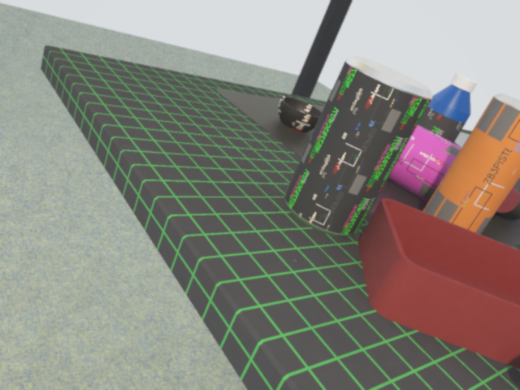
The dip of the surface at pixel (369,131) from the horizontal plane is 90 degrees.
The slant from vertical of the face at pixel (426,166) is 11 degrees.
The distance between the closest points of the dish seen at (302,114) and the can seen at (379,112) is 16 cm.
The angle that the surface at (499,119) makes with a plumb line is 0 degrees.
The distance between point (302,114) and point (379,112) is 24 cm.
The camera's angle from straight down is 66 degrees.
